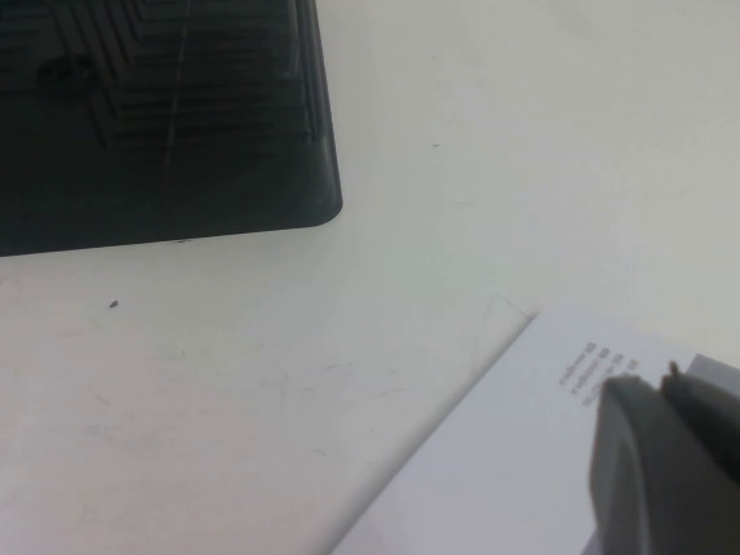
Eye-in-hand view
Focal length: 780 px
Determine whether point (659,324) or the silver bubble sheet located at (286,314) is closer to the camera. not in this picture
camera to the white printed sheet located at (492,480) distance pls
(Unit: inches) 10.0 inches
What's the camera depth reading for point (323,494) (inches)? 10.0 inches
